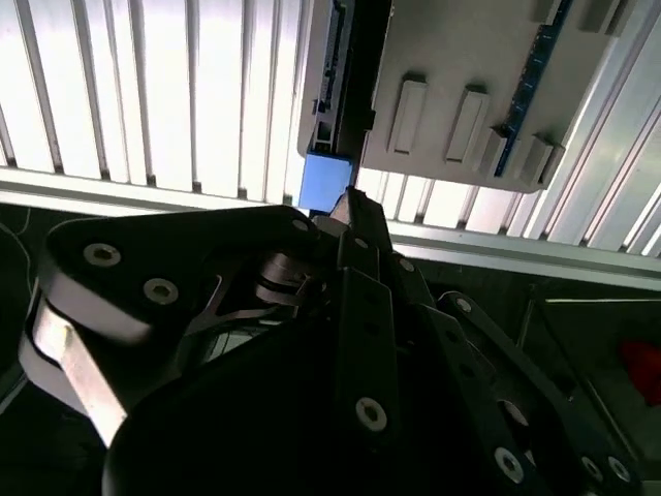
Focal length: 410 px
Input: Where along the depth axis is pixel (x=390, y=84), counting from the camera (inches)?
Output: 11.7 in
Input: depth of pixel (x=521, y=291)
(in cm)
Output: 136.1 cm
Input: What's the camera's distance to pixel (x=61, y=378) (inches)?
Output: 3.2 in
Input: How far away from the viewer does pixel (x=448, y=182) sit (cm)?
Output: 34.7 cm
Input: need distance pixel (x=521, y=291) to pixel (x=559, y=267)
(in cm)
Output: 107.0 cm
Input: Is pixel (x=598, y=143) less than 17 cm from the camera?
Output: no
